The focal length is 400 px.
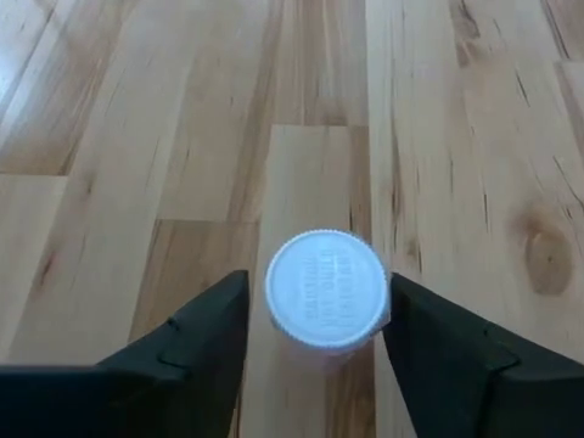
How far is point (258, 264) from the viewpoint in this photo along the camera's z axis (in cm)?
14.9

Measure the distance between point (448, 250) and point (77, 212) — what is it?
5.89 inches

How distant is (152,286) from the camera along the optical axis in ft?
0.481

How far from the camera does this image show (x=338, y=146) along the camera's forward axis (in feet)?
0.563

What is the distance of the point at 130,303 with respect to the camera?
0.472ft

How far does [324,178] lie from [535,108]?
0.332ft

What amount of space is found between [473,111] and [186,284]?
0.144 meters

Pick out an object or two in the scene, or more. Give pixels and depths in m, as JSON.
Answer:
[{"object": "white cap", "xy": [326, 290], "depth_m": 0.083}]

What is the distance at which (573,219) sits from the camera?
152 millimetres

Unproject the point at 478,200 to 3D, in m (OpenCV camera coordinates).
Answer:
(0.074, -0.007, 0.158)

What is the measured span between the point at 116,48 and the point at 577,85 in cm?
22.6

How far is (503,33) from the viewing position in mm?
198

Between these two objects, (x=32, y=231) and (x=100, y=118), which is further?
(x=100, y=118)

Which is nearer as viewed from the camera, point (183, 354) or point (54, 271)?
point (183, 354)

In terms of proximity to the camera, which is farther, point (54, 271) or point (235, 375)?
point (54, 271)

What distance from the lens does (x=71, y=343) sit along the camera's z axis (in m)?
0.138

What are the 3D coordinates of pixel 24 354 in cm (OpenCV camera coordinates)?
(-9.5, 4.8, 13.7)

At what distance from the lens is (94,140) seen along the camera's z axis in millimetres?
178
